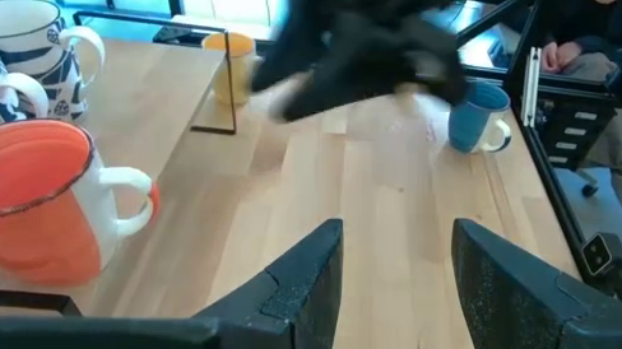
Relative to the gripper, is the orange-red mug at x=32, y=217 on the right or the left in this photo?
left
Would the white handle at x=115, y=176 have to move left to line up with the gripper? Yes or no?
no
